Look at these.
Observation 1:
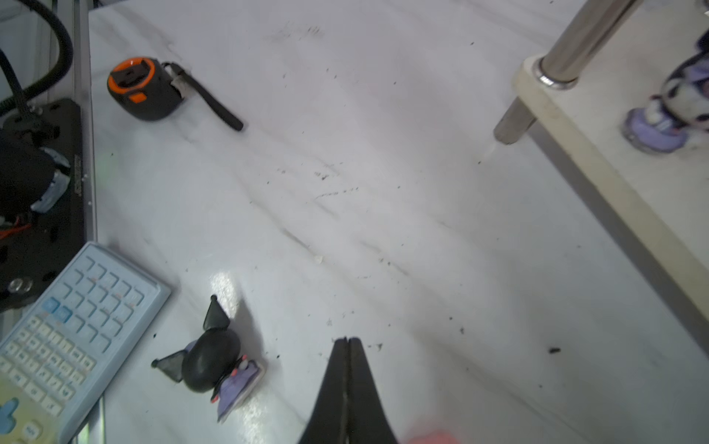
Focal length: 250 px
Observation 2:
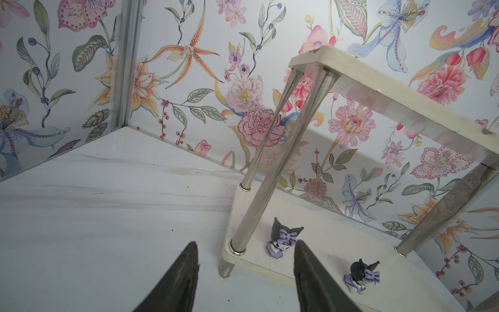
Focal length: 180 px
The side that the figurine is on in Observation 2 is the right.
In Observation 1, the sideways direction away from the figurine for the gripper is right.
